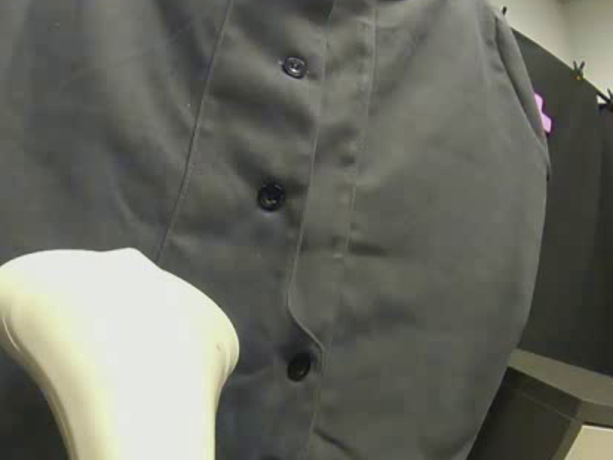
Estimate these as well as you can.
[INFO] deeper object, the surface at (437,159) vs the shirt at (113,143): surface at (437,159)
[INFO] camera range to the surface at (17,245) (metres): 0.23
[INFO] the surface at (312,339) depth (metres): 0.29
